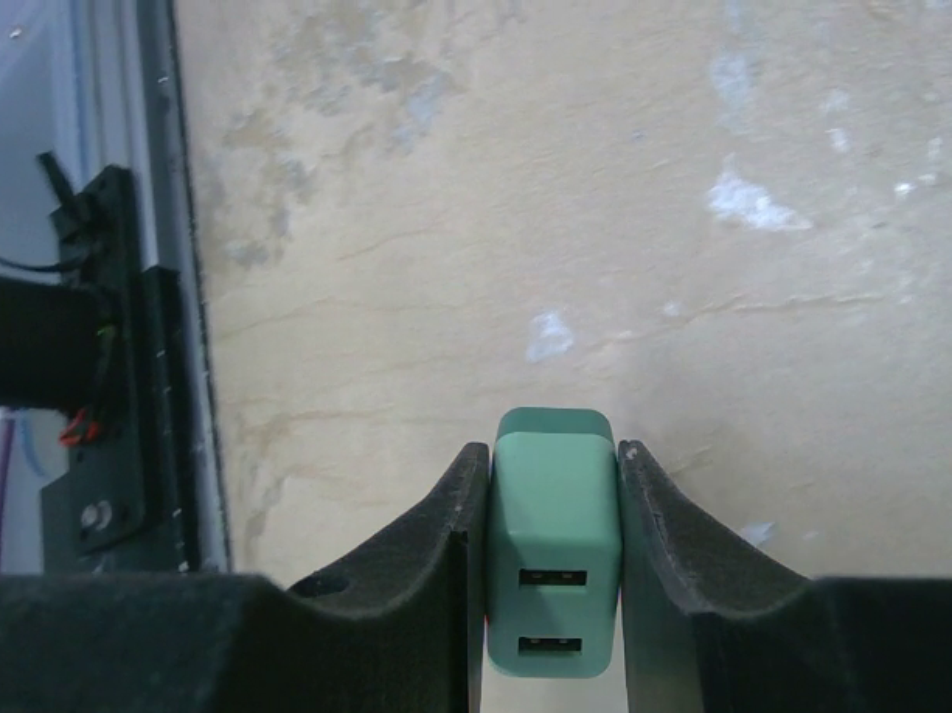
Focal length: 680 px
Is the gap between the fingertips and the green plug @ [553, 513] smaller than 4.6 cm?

yes

